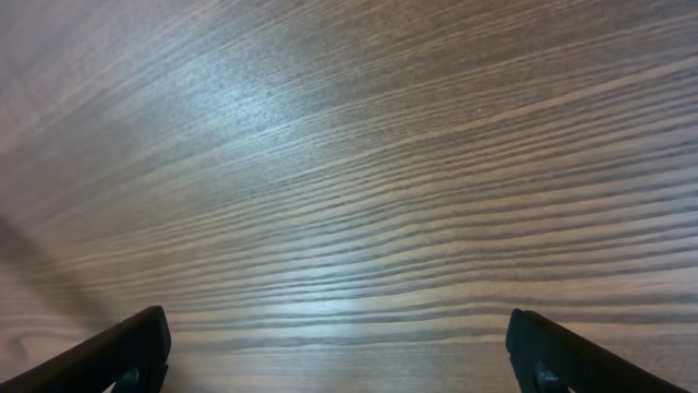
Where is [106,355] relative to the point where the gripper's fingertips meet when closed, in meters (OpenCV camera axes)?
(-0.047, -0.003, -0.026)

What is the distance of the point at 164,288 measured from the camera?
360 mm

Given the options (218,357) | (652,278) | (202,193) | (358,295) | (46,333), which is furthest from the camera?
(46,333)

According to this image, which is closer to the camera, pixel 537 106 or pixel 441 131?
pixel 537 106

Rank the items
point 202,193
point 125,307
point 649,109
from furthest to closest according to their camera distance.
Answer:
1. point 125,307
2. point 202,193
3. point 649,109

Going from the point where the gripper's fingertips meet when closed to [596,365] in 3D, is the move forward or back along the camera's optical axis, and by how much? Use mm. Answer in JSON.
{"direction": "back", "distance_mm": 30}

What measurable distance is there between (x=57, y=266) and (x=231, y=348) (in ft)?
0.845

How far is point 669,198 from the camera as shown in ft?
0.587

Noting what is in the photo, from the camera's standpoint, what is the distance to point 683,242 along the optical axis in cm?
18.3

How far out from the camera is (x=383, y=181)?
0.766 feet

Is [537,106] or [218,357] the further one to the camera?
[218,357]

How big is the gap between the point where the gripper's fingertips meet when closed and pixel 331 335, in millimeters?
217

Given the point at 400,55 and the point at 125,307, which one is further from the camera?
the point at 125,307

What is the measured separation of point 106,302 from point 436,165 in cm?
41.2

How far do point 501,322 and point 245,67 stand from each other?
0.805 feet

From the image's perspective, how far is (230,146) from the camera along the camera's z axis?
27.0 centimetres

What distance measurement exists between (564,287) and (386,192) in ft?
0.401

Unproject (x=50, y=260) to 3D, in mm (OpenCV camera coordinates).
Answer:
(-359, 79, 426)

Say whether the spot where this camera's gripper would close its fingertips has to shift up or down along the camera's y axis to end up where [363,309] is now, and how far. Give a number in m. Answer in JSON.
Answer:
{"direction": "down", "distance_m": 0.053}

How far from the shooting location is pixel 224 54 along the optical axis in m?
0.247

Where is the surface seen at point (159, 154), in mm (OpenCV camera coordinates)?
(-159, -35, 301)

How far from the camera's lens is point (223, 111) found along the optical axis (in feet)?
0.862

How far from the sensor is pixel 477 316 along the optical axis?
0.240 m

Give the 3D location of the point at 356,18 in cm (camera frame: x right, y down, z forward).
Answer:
(0.6, -10.4, 20.7)

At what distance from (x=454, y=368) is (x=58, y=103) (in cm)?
41.7

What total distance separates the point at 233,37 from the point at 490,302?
248mm

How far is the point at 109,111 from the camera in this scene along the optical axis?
308 mm
